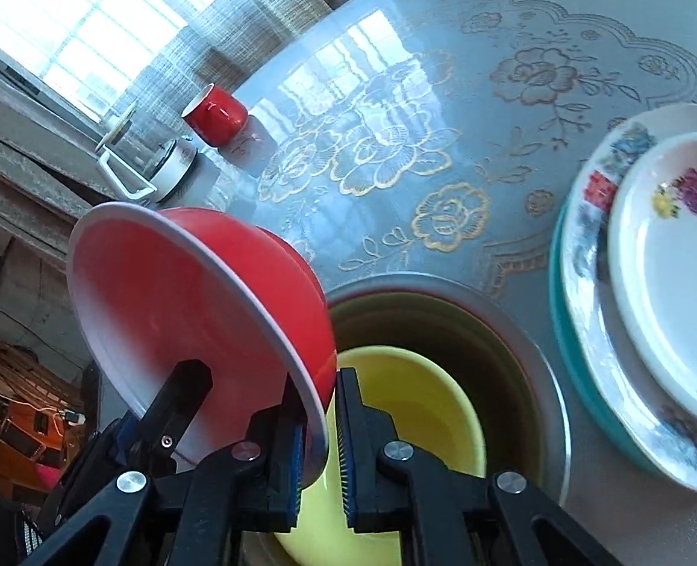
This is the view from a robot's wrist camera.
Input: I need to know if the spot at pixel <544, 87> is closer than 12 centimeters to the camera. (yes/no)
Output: no
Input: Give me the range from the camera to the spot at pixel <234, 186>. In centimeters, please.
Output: approx. 46.2 centimeters
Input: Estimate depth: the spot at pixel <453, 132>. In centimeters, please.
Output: approx. 28.1 centimeters
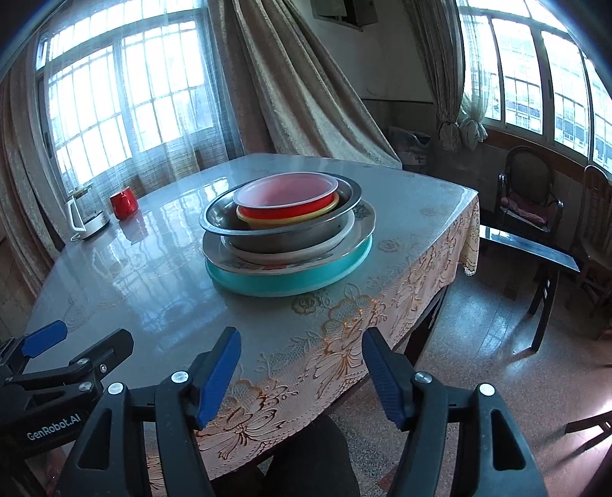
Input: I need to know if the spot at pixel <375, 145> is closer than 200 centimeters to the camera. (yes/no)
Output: yes
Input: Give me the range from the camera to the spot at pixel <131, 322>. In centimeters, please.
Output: approx. 21.6 centimeters
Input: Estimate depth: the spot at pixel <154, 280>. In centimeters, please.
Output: approx. 27.8 centimeters
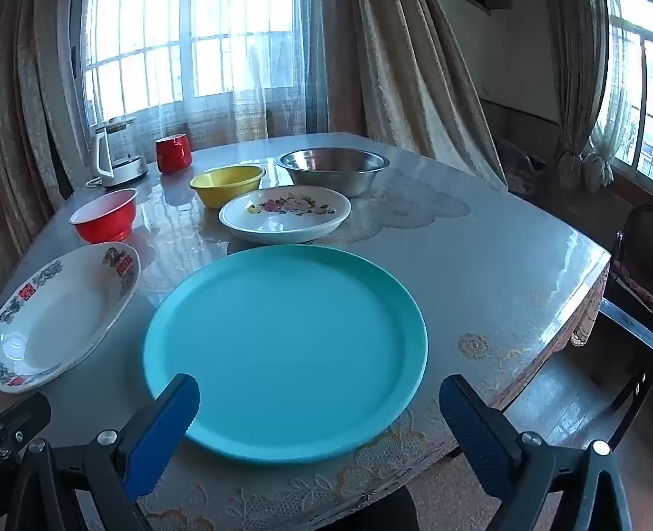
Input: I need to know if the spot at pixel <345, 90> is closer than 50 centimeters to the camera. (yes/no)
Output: no
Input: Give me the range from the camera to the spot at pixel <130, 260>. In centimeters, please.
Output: approx. 22.5 centimeters
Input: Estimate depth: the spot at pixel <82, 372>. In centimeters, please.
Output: approx. 15.9 centimeters
